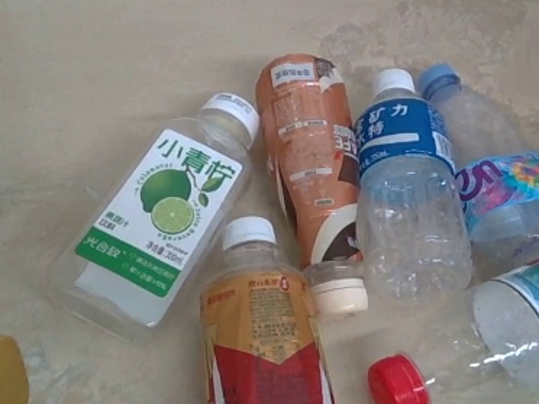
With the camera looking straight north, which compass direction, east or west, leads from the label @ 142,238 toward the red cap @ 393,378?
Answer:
east
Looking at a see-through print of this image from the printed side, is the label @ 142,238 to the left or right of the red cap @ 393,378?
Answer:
left
